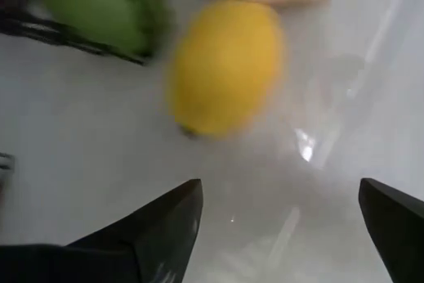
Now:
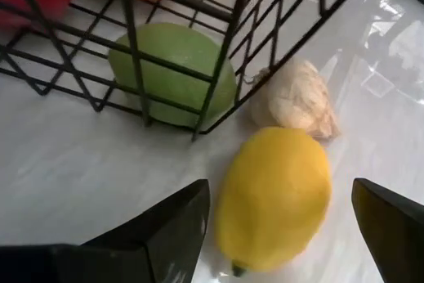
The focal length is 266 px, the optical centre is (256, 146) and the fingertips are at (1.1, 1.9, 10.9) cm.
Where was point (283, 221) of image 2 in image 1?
[212, 90]
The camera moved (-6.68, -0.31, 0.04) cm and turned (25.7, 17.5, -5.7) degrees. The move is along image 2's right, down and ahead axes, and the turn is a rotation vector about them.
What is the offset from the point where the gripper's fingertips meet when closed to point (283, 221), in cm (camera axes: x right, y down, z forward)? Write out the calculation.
Same point in image 1: (212, 90)
Lens distortion: small
With the camera's turn undone = (212, 90) rotated by (-25.7, -17.5, 5.7) degrees = (120, 204)
Disparity in x = 120 - 283 = -163 px
Pixels from centre = 120 - 256 = -136 px
Depth = (focal length × move right - pixels from centre × move ahead) / disparity = (266 × (-6.68) - (-136) × 0.04) / (-163) = (-1776.88 - (-5.44)) / (-163) = -1771.44 / (-163) = 10.9 cm
Right of the camera = (x - centre x) × depth / focal length = (283 - 256) × 10.9 / 266 = 1.1 cm
Down from the camera = (y - centre y) × depth / focal length = (221 - 146) × 10.9 / 266 = 3.1 cm
Offset = (right, down, depth) - fingertips = (1.1, 3.1, 10.9) - (1.1, 1.9, 10.9) = (0.0, 1.2, 0.0) cm
Would the fingertips close on that exact spot? maybe
